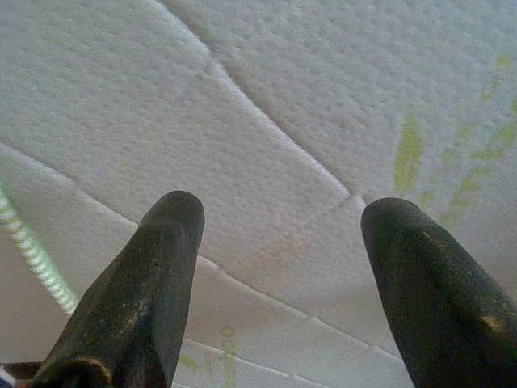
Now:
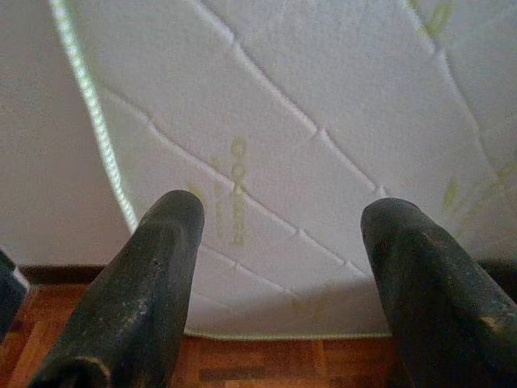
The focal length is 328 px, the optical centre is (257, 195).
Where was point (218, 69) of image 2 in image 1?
hidden
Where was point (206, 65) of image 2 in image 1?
hidden
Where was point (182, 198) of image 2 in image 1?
on the gripper
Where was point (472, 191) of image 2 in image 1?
hidden
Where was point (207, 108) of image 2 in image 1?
hidden
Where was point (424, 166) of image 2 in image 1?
hidden
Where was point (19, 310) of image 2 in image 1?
out of view
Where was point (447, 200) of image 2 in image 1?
hidden
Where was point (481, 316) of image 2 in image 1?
on the gripper
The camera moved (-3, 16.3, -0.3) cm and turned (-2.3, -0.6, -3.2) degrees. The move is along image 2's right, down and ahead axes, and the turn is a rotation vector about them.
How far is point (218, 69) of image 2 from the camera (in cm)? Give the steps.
In image 1: hidden, so can't triangulate
Depth ≈ 25.0 cm
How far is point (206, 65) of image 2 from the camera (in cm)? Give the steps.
In image 1: hidden, so can't triangulate
Depth ≈ 24.8 cm
